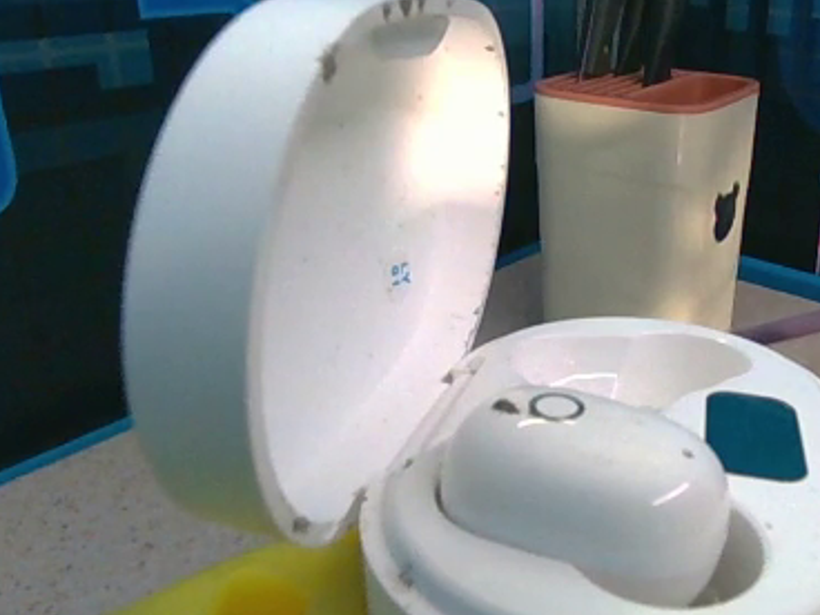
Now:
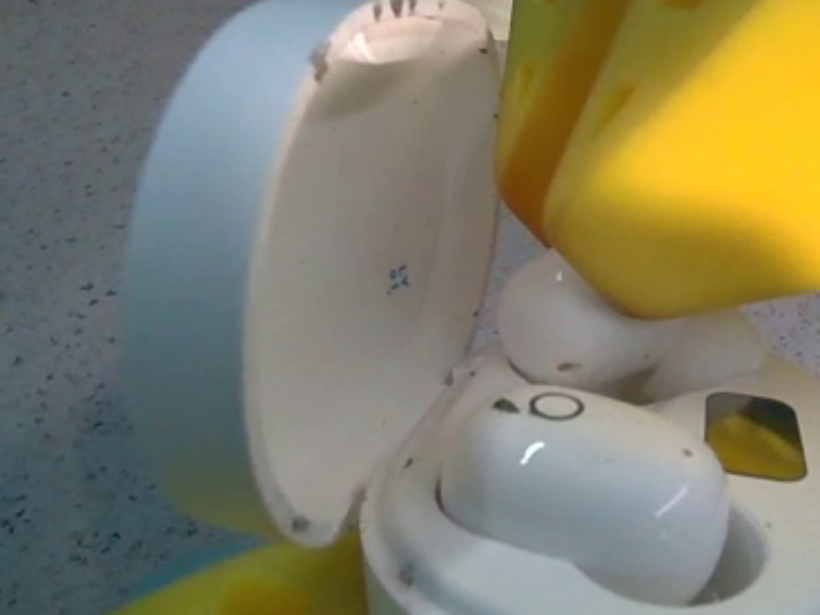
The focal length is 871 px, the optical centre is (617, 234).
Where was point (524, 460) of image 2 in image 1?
moved
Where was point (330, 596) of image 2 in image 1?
on the gripper
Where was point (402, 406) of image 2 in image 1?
moved
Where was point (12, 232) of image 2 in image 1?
hidden
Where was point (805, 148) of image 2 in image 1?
out of view
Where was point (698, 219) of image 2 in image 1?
out of view
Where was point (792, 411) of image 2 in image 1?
on the gripper
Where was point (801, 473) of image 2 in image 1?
on the gripper
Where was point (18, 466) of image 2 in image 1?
out of view
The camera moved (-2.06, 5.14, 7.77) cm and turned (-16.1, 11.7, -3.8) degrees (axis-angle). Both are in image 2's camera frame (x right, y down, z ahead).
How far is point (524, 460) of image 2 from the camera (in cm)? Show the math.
Same point in image 1: it moved, so can't triangulate
Depth ≈ 5.8 cm
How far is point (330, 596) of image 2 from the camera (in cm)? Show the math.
Same point in image 1: it moves with the camera, so can't triangulate
Depth ≈ 6.6 cm
